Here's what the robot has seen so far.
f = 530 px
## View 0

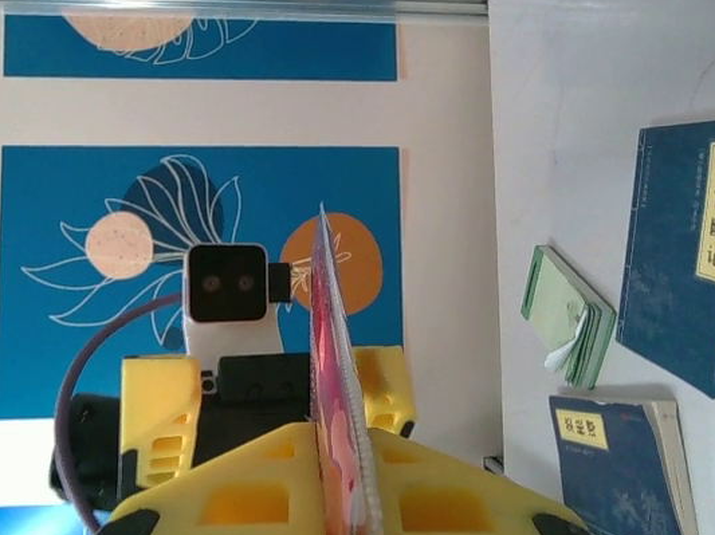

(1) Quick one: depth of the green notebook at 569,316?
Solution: 534 millimetres.
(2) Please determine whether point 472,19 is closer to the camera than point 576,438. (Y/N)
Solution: N.
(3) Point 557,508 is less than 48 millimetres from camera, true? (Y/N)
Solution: N.
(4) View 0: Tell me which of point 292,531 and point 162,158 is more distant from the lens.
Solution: Point 162,158.
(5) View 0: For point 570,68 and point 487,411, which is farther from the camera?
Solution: Point 487,411.
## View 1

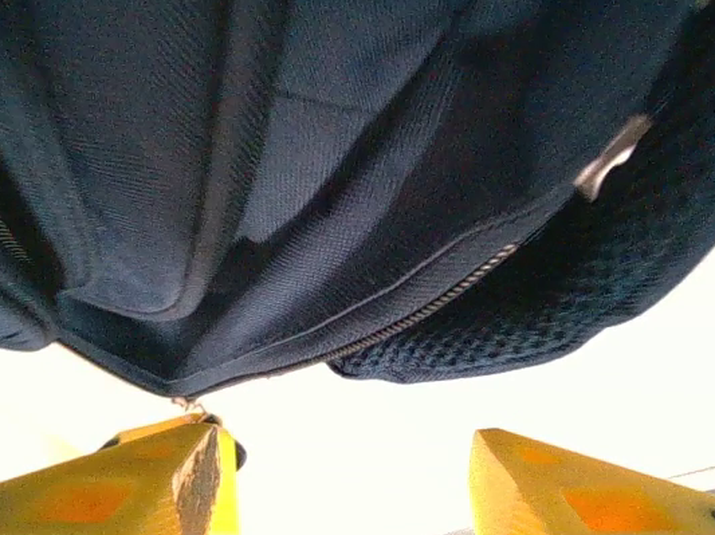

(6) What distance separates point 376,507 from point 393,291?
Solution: 307 millimetres.
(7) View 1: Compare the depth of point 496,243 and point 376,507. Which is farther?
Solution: Point 376,507.
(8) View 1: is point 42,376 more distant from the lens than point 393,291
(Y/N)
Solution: Y.
